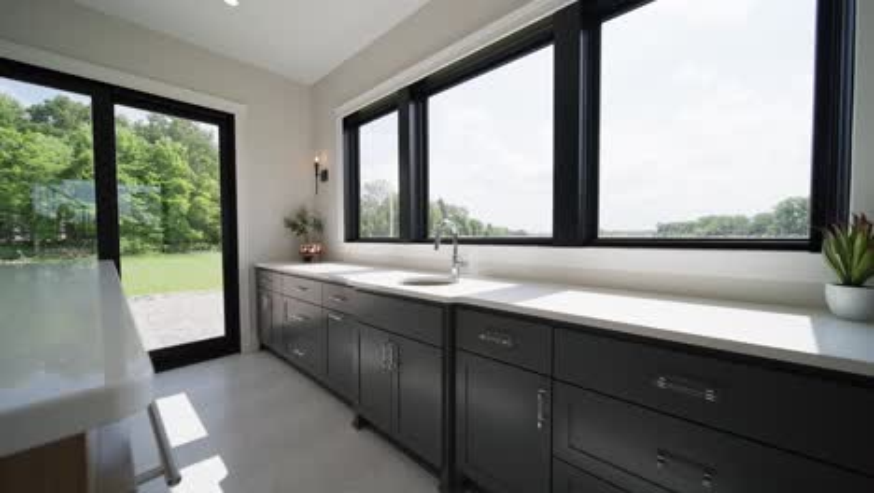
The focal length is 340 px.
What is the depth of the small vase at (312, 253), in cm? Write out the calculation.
Edges: (298, 251), (323, 251)
Actual size ≈ 24.9 cm
Size in the image = 323 − 298 = 25 px
Depth = focal length × actual size ÷ size in the image = 340 × 24.9 ÷ 25 = 338.6 cm
